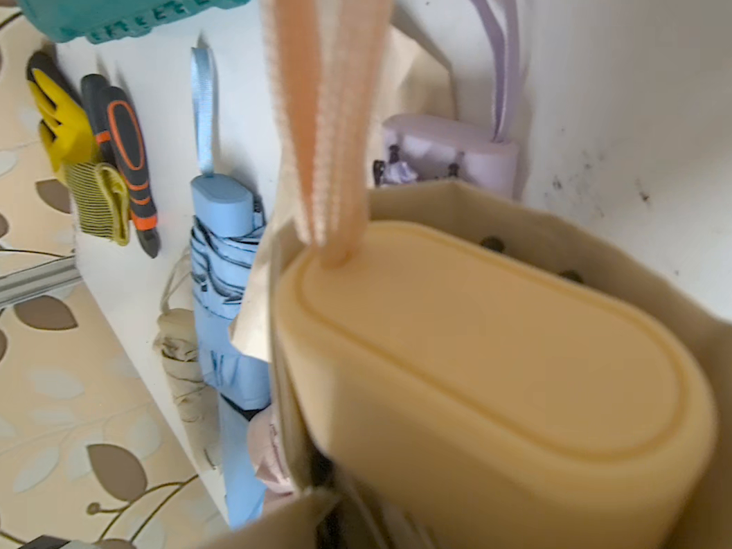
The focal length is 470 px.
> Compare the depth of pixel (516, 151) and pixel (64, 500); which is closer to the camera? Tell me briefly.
The closer one is pixel (516, 151).
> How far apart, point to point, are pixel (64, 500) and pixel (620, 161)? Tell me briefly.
92.3 centimeters
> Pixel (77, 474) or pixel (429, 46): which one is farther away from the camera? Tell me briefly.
The farther one is pixel (77, 474).
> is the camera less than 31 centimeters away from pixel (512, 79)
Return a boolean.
true
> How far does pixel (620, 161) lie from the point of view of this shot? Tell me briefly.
Somewhere near 13.9 centimeters.
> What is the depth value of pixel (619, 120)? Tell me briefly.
That's 13.5 centimeters.
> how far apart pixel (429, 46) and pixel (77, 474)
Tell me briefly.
It comes to 87.7 centimeters.
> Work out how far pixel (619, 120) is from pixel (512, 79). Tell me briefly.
Just about 4.0 centimeters.
